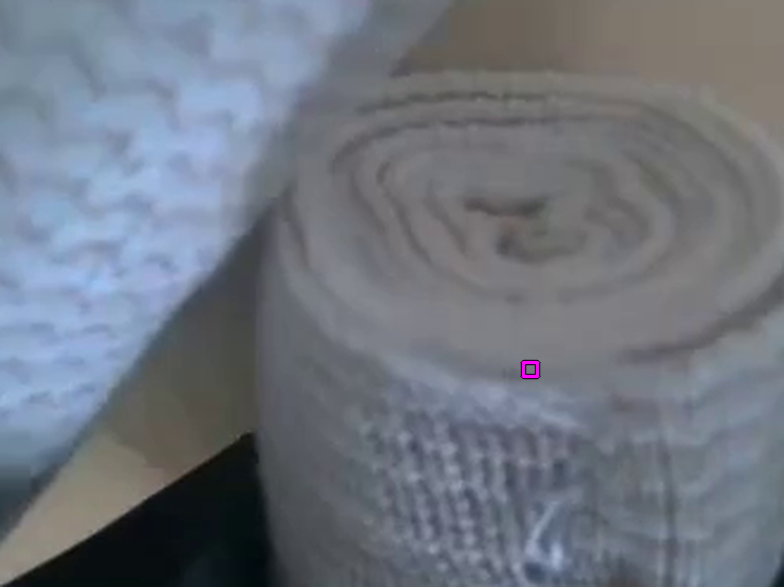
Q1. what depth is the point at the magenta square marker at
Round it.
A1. 2 inches

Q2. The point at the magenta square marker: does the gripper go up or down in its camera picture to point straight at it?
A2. Up

